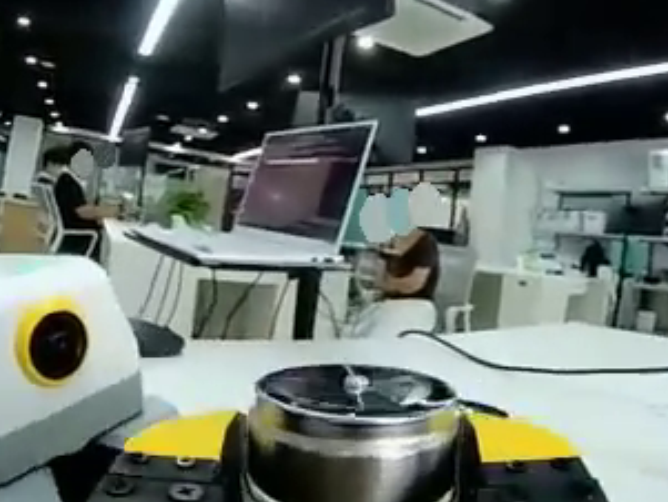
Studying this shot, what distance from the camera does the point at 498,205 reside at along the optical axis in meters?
5.246

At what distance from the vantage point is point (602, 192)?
4735 mm

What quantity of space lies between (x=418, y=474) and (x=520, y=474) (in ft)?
0.073

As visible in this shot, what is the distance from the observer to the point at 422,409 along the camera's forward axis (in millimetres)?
98

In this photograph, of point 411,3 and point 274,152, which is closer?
point 274,152

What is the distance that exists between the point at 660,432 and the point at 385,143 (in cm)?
180.9

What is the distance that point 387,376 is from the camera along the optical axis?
4.57 inches

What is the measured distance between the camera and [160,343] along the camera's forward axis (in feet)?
1.616

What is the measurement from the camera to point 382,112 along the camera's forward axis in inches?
82.54

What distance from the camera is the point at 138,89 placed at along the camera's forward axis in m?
5.554

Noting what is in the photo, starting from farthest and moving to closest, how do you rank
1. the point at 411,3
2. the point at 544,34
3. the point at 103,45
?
the point at 103,45 → the point at 544,34 → the point at 411,3

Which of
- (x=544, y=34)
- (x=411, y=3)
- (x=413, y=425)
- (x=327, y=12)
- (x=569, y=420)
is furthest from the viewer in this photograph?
(x=544, y=34)

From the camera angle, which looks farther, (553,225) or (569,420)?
(553,225)

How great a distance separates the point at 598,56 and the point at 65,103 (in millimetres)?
6397

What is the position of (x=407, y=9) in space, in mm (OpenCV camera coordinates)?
(502, -1658, 2909)

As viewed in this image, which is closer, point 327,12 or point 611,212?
point 327,12

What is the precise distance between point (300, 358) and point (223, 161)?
5.614m

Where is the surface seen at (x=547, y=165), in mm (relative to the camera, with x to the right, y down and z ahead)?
(2634, -1020, 5311)

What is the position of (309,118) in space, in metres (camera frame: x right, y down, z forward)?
(-0.119, -0.627, 2.171)

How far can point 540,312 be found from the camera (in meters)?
3.235

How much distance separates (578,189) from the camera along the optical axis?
495.4cm

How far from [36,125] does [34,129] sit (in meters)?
0.077

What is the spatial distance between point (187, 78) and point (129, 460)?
5.909 meters
